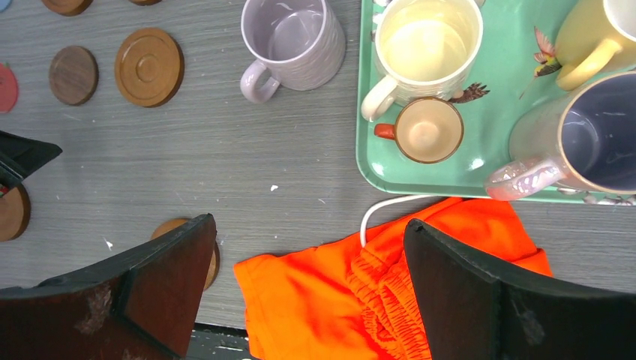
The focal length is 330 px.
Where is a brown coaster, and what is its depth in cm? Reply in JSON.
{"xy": [148, 60], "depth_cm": 45.4}
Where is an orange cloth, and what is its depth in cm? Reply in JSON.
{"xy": [330, 295], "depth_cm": 38.5}
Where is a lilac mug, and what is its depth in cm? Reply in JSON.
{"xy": [292, 31], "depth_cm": 40.3}
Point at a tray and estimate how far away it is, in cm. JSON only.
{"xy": [451, 178], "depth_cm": 36.3}
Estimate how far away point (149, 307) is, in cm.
9.0
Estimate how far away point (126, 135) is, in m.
0.47
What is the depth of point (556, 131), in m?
0.24
